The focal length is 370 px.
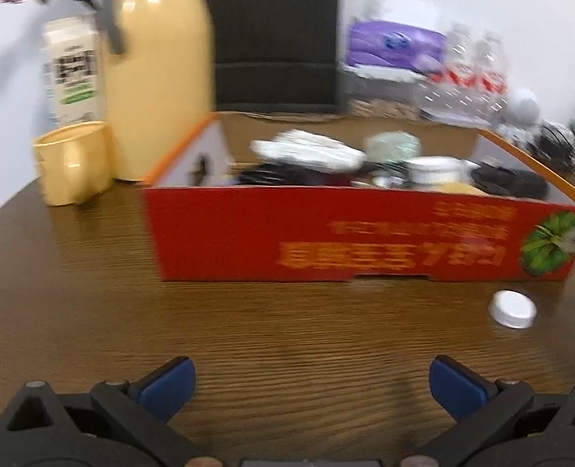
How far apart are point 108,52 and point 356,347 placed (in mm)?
393

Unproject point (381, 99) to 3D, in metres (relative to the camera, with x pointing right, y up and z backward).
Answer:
(0.134, 0.197, -0.501)

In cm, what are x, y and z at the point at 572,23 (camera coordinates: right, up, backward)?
(58.2, 47.0, -50.6)

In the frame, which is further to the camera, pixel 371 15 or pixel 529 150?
pixel 529 150

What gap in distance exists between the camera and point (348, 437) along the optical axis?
0.147 metres

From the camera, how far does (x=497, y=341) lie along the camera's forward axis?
19.4cm

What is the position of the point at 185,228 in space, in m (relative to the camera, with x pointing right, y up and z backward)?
(-0.064, 0.004, -0.225)

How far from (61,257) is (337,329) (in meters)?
0.243

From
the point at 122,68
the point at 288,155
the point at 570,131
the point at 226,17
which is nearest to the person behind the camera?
the point at 288,155

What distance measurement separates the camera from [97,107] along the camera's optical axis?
47.8cm

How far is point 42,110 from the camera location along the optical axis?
1.985 ft

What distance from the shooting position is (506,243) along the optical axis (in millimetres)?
227

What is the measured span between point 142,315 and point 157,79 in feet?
0.901

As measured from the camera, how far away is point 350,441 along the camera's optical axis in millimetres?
145

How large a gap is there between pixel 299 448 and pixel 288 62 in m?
0.491

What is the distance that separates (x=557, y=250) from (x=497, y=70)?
18.62 inches

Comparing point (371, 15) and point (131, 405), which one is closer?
point (131, 405)

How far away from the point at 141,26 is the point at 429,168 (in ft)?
1.074

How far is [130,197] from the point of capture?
38.4 cm

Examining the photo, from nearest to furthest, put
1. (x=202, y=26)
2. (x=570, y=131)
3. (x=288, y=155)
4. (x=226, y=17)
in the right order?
(x=288, y=155), (x=202, y=26), (x=226, y=17), (x=570, y=131)

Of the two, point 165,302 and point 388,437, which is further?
point 165,302

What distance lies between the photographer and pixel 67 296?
0.776ft

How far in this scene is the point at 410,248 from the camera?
9.06 inches
